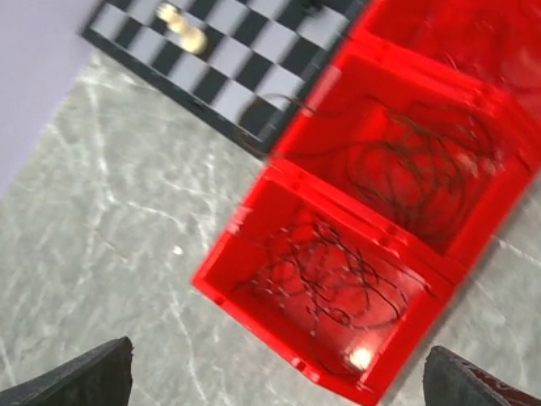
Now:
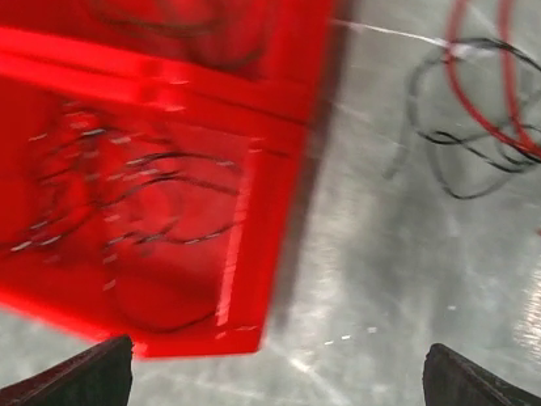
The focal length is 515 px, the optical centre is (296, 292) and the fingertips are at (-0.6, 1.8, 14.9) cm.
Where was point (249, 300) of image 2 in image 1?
[384, 375]
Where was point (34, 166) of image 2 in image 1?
[276, 245]
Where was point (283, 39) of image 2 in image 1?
[463, 238]
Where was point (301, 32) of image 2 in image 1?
[474, 237]
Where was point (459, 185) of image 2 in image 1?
[535, 356]
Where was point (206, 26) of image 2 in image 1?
[413, 209]
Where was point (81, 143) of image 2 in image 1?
[315, 244]
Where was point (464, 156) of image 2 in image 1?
out of view
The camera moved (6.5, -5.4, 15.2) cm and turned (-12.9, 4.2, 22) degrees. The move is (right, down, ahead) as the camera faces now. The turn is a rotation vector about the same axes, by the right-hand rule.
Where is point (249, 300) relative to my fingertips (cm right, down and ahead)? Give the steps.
In image 1: (384, 375)
Lens distortion: small
With the camera's turn undone = (384, 375) rotated by (12.9, -4.2, -22) degrees = (348, 230)
Shift in x = 348 - 249 = 99 px
Pixels from centre = 348 - 296 = 52 px
Depth = (focal length · move right - pixels from centre · move ahead) / shift = (515 · 6.5 - 52 · 15.2) / 99 = (3347.5 - 790.4) / 99 = 2557.1 / 99 = 25.8 cm
Right of the camera = (x - centre x) · depth / focal length = (249 - 296) · 25.8 / 515 = -2.4 cm
Down from the camera = (y - centre y) · depth / focal length = (300 - 292) · 25.8 / 515 = 0.4 cm
From the fingertips = (right, down, depth) - fingertips = (-2.4, 0.4, 25.8) - (-0.6, 1.8, 14.9) = (-1.8, -1.4, 10.9) cm
Is that point where the fingertips would close? no
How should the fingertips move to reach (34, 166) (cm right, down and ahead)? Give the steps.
In image 1: (276, 245)
Lens distortion: small
With the camera's turn undone = (276, 245) rotated by (12.9, -4.2, -22) degrees = (197, 145)
Shift in x = 197 - 34 = 163 px
Pixels from centre = 197 - 296 = -99 px
Depth = (focal length · move right - pixels from centre · move ahead) / shift = (515 · 6.5 - (-99) · 15.2) / 163 = (3347.5 - (-1504.8)) / 163 = 4852.3 / 163 = 29.8 cm
Right of the camera ≈ -15.3 cm
Down from the camera ≈ -7.4 cm
From the fingertips = (right, down, depth) - fingertips = (-15.3, -7.4, 29.8) - (-0.6, 1.8, 14.9) = (-14.7, -9.2, 14.9) cm
Is that point where the fingertips would close? no
